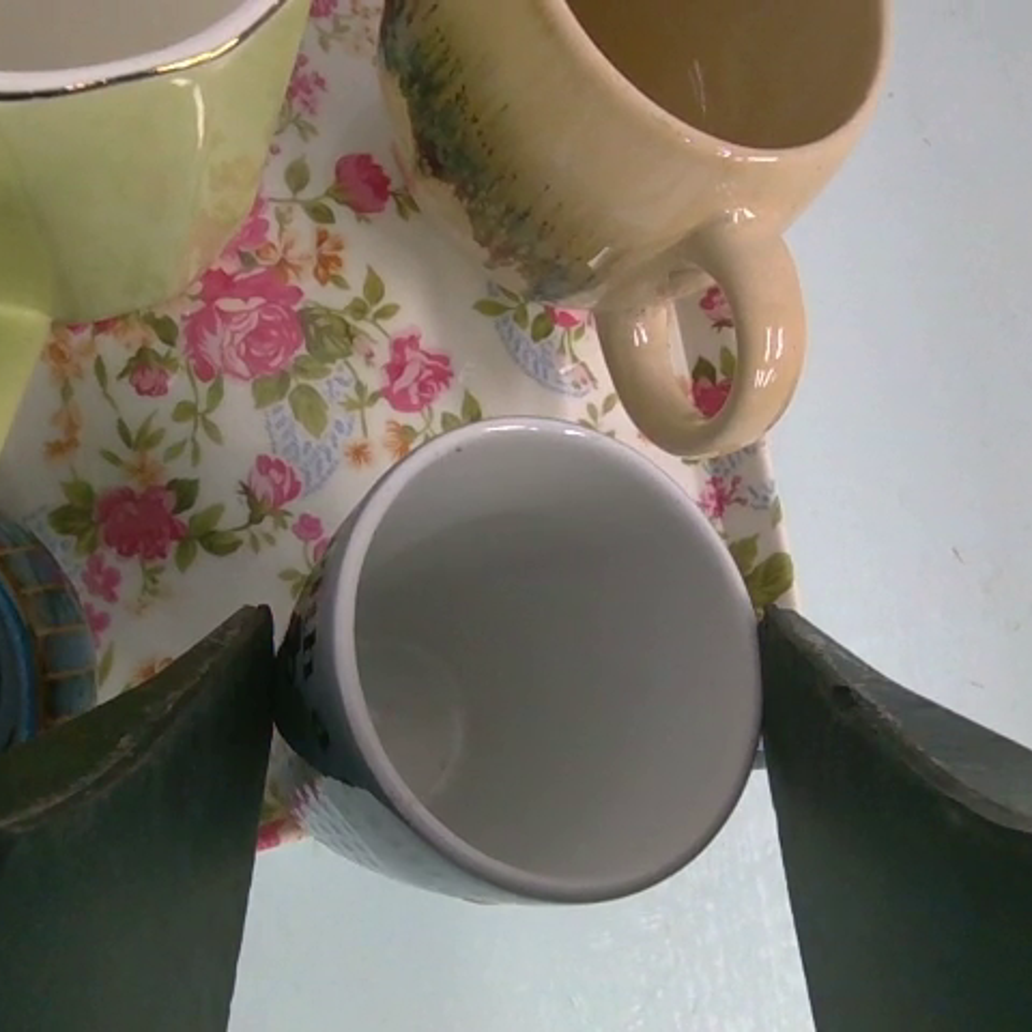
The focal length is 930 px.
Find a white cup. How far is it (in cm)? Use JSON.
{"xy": [523, 654], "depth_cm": 16.3}
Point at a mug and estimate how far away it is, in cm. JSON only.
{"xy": [22, 138], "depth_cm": 10.5}
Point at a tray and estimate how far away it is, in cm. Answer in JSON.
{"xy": [226, 407], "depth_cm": 21.0}
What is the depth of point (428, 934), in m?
0.216
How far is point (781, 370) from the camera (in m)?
0.181
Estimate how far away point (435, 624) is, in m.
0.172
